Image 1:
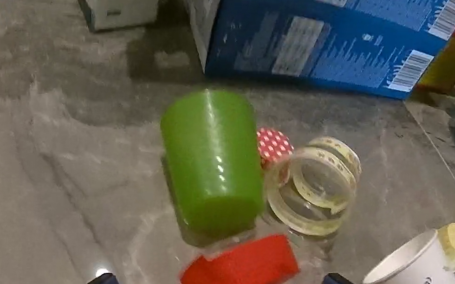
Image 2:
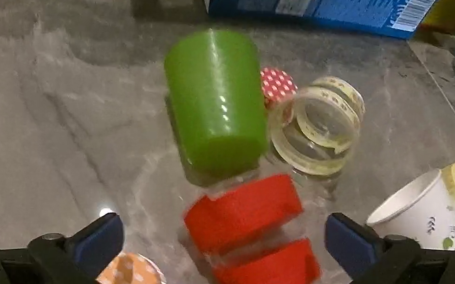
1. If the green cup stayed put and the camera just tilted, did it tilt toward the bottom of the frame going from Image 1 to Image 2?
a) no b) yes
b) yes
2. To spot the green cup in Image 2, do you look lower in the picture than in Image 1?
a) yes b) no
b) no
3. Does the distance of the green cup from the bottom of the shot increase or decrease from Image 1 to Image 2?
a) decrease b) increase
b) increase
